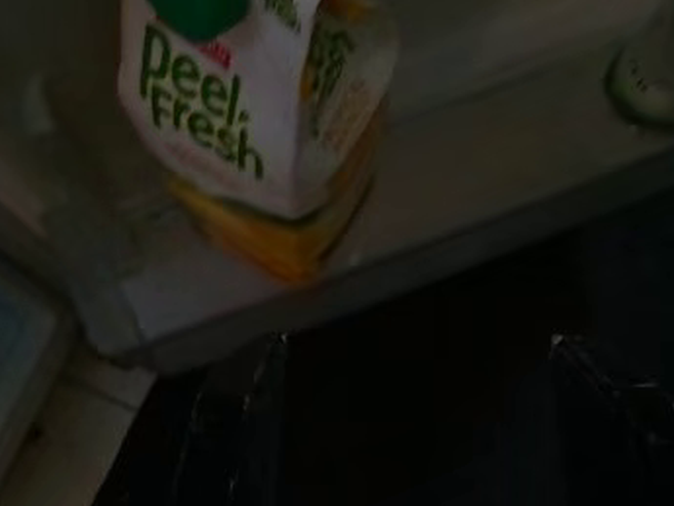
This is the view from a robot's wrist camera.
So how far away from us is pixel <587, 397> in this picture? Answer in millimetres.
91 mm
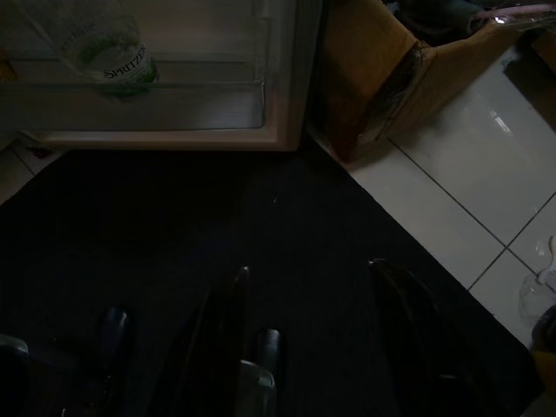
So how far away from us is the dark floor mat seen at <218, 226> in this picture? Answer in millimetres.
681 mm
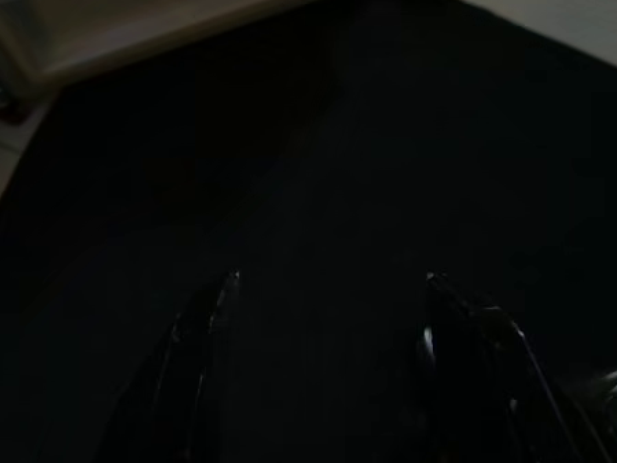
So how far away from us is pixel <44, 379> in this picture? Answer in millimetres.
597 mm
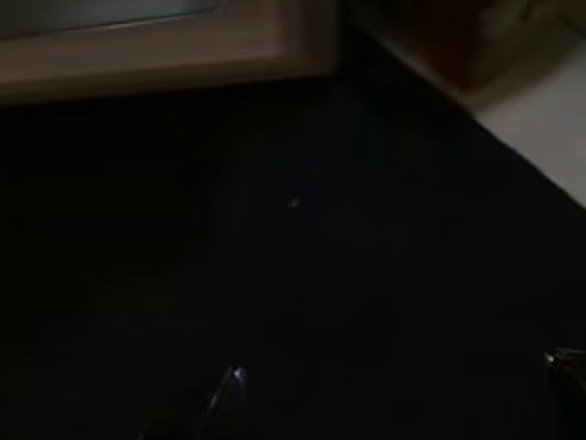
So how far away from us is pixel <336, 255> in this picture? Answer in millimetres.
680 mm
